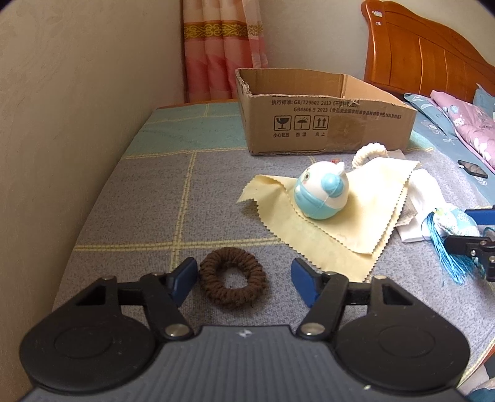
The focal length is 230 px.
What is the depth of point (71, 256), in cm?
17.0
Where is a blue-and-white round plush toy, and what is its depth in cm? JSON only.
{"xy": [322, 195], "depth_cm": 16.8}
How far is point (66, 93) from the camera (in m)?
0.17
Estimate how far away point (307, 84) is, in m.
0.43
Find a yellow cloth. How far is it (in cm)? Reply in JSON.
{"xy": [346, 216], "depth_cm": 19.0}
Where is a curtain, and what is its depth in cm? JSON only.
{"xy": [223, 49], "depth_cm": 67.8}
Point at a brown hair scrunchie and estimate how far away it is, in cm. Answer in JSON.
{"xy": [233, 277], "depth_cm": 15.8}
